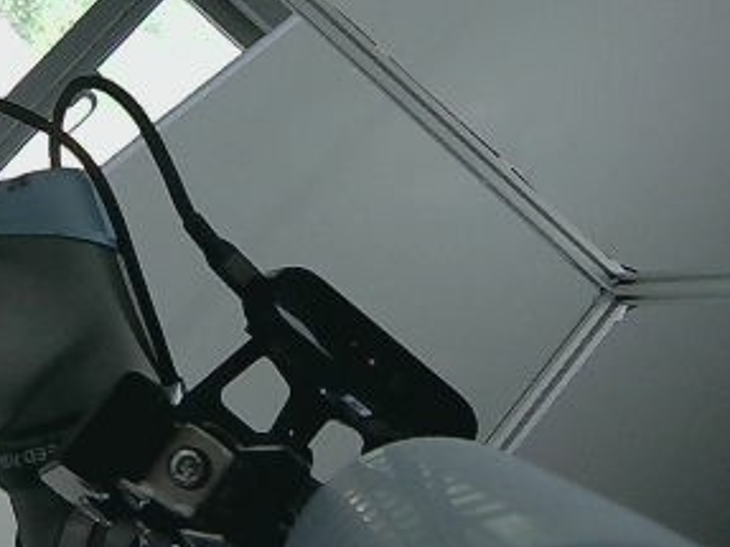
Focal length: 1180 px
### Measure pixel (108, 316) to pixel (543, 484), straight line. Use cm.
~30.7 centimetres

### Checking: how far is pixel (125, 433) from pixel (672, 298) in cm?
~114.9 centimetres

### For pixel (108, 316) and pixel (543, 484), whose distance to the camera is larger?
Pixel (108, 316)

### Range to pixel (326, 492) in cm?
~24.2 centimetres

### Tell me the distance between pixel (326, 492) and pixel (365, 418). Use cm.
~16.6 centimetres

